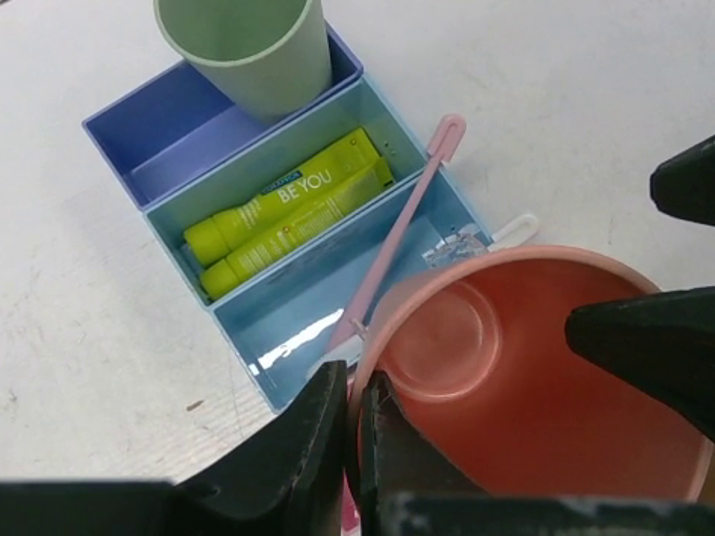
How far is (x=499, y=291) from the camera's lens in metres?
0.195

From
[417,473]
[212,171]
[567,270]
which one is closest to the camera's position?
[417,473]

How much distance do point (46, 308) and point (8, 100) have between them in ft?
0.548

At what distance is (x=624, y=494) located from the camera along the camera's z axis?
0.480 ft

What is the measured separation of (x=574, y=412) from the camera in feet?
0.570

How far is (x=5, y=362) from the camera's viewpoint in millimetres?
415

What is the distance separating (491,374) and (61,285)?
340 millimetres

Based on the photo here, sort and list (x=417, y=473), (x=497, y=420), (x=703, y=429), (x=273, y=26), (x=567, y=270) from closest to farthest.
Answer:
(x=417, y=473) → (x=703, y=429) → (x=567, y=270) → (x=497, y=420) → (x=273, y=26)

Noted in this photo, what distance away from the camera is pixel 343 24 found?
1.595 feet

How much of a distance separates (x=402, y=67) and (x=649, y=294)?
0.393 m

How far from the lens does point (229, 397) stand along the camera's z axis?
1.341ft

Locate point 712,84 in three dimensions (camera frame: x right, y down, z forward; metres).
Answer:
(0.284, -0.147, 0.474)

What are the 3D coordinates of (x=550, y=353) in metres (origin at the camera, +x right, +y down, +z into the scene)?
(0.061, 0.027, 0.185)

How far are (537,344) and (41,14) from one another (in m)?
0.481

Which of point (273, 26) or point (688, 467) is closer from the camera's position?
point (688, 467)

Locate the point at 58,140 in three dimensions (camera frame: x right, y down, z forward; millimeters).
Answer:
(-224, -95, 459)

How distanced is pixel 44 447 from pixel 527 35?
1.550ft

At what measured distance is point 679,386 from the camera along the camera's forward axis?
117 millimetres

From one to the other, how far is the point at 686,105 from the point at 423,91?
0.209 m

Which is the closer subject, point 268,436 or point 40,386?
point 268,436

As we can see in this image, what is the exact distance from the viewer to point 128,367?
0.414 metres

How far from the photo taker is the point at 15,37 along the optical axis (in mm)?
482

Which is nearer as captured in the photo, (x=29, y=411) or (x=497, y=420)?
(x=497, y=420)
